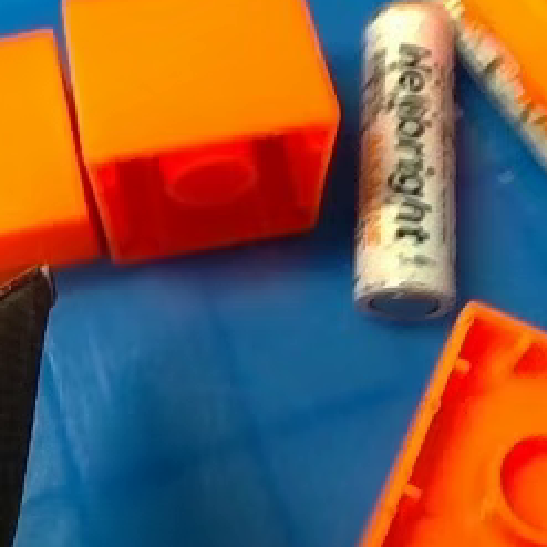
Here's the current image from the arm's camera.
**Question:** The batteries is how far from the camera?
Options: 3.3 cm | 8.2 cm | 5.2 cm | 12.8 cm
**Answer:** 12.8 cm

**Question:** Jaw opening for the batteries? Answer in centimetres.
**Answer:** 1.4 cm

